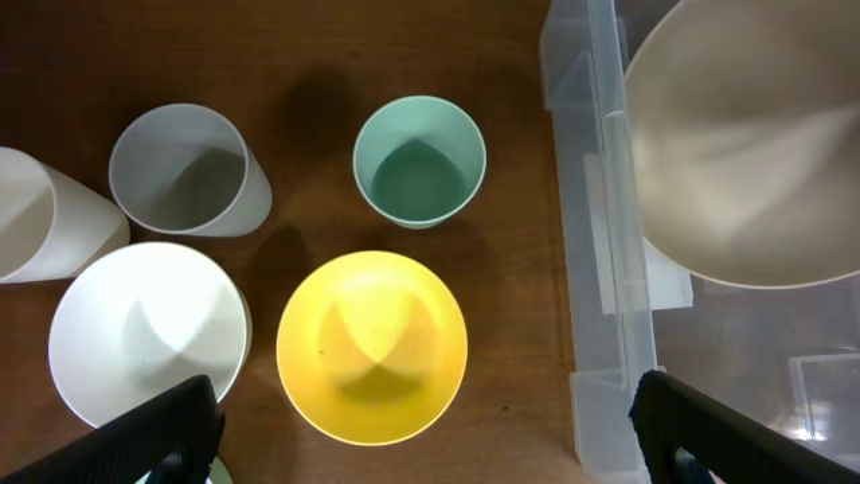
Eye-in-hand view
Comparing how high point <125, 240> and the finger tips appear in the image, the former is higher.
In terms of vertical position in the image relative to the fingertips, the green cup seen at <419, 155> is further up.
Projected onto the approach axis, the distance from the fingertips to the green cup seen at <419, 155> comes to 25.4cm.
